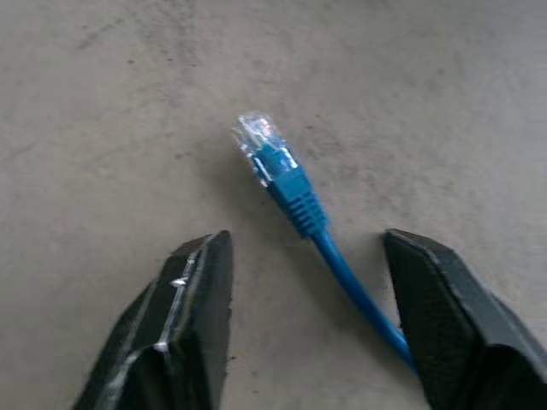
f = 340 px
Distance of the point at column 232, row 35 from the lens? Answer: Roughly 12.3 centimeters from the viewpoint.
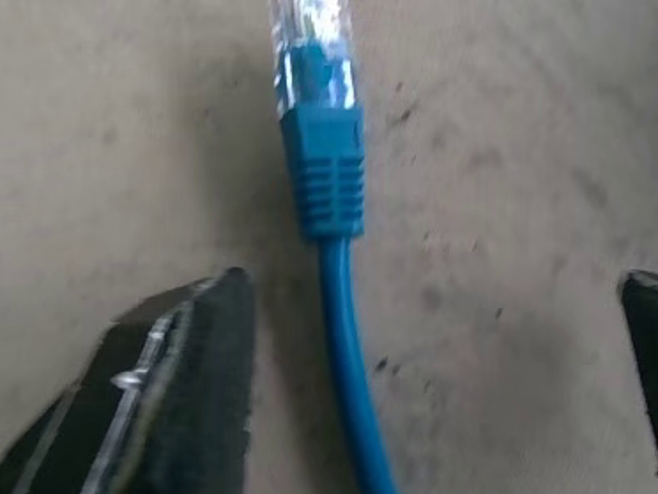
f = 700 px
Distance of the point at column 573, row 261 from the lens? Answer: Roughly 11.6 centimeters from the viewpoint.
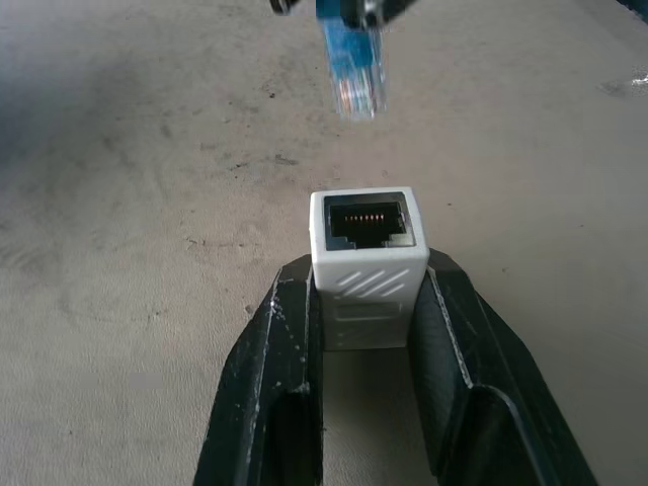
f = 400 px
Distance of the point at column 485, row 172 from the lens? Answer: Roughly 12.7 centimeters from the viewpoint.
